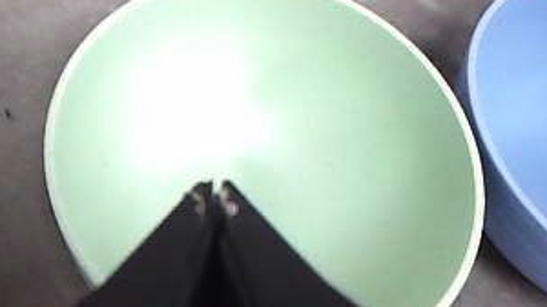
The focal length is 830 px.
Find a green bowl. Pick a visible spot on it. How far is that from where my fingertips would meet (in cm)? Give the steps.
Where the fingertips would meet: pixel (214, 209), depth ~ 13.3 cm
Green bowl: pixel (256, 81), depth ~ 35.2 cm
Forward = object depth - fingertip depth = 35.2 - 13.3 = 21.9 cm
Right of the fingertips ~ 1.8 cm
Down from the fingertips ~ -1.0 cm
Straight-line distance = sqrt(forward**2 + right**2 + down**2) = sqrt(21.9**2 + 1.8**2 + (-1.0)**2) = 22.0 cm
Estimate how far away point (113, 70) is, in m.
0.310
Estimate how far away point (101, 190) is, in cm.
29.9
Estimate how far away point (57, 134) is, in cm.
27.3
